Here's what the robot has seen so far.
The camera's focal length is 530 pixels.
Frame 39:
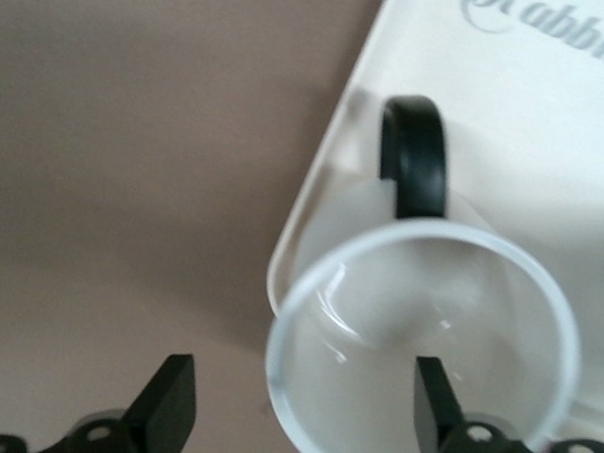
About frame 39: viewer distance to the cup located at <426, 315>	248 mm
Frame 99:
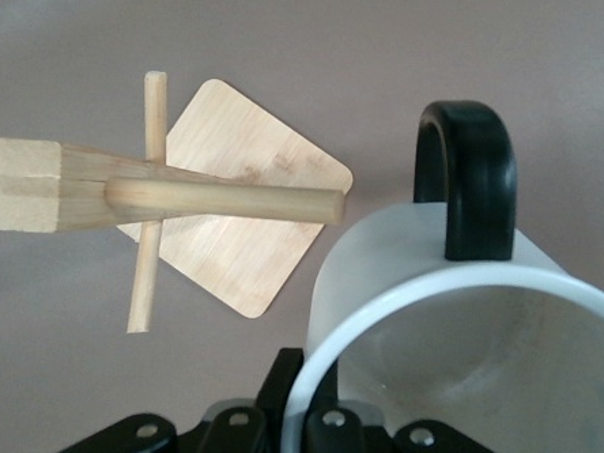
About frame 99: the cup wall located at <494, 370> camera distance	204 mm
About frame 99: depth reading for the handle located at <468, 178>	121 mm
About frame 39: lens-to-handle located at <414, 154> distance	154 mm
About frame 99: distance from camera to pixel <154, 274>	262 mm
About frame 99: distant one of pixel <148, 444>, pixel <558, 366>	pixel <558, 366>
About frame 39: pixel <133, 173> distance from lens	238 mm
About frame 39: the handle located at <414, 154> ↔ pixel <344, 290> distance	105 mm
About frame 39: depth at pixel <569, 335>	154 mm
